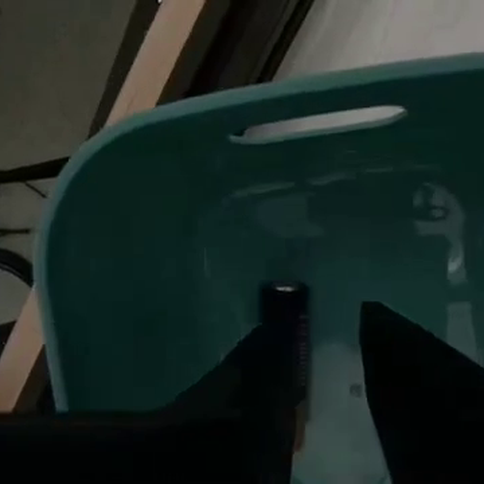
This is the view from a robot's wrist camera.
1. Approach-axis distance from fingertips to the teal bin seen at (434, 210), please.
The teal bin is 1.5 cm ahead.
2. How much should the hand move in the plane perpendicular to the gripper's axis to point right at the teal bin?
Move the gripper 2.9 cm to the right and 2.5 cm up.
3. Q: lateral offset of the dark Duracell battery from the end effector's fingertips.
For the dark Duracell battery: 1.2 cm to the left.
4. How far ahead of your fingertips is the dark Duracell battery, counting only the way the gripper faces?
About 1.4 cm.
